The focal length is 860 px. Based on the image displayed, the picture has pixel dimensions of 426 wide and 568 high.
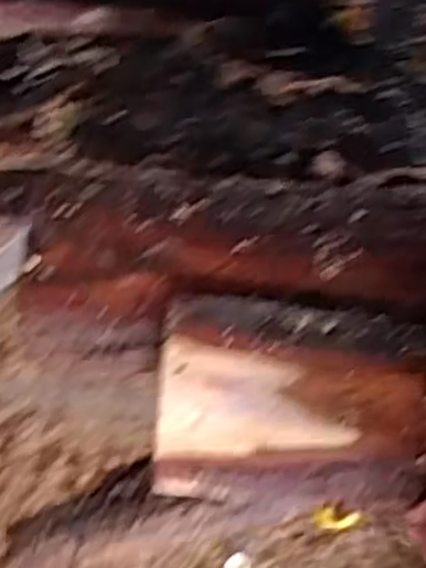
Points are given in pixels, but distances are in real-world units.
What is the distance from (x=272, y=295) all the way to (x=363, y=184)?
0.109m

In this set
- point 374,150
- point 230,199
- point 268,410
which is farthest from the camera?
point 374,150

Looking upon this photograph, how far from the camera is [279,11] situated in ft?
2.775

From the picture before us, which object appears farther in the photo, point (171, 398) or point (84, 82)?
point (84, 82)

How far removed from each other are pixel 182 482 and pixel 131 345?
9.5 cm

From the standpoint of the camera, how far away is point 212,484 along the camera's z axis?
0.553 m

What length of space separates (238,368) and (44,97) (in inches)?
15.44

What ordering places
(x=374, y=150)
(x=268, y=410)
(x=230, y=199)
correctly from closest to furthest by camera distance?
(x=268, y=410) → (x=230, y=199) → (x=374, y=150)

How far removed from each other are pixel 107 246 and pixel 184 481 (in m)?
0.166

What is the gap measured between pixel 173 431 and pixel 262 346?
0.251ft

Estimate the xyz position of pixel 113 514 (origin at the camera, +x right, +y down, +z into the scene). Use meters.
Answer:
(-0.063, 0.147, 0.564)

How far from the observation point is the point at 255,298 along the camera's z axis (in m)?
0.570

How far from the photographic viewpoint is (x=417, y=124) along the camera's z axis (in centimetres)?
77.2

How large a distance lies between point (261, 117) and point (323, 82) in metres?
0.072

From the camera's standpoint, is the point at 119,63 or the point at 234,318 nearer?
the point at 234,318

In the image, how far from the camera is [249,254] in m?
0.586

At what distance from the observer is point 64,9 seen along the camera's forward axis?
84.5 cm

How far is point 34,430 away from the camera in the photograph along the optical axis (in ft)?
4.789

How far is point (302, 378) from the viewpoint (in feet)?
1.787

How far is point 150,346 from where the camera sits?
580 mm

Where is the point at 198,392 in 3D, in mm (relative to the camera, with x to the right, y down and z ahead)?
(-9, 68, 547)

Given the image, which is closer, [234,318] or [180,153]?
[234,318]

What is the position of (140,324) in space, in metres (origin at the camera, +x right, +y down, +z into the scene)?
(-0.047, 0.027, 0.575)
